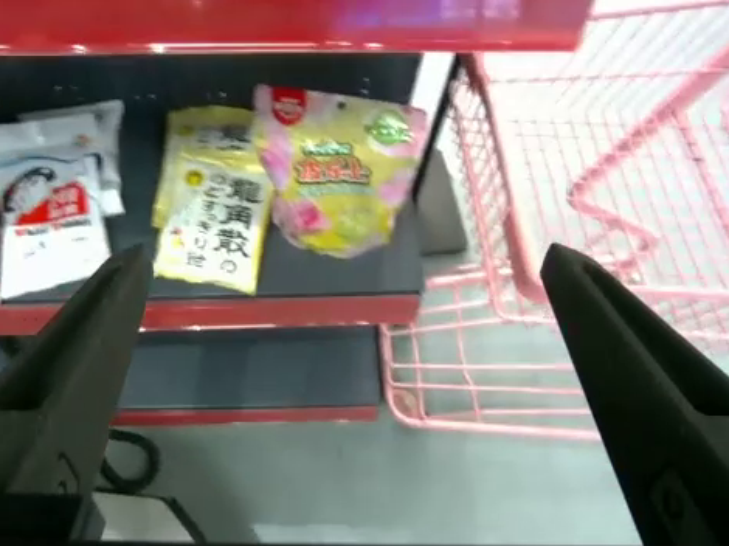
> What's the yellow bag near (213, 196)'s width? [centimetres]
Roughly 12.2 centimetres.
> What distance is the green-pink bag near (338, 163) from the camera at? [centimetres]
Roughly 53.4 centimetres.
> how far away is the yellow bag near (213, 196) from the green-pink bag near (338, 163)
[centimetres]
Roughly 19.5 centimetres.
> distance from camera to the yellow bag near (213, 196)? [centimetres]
Roughly 65.4 centimetres.
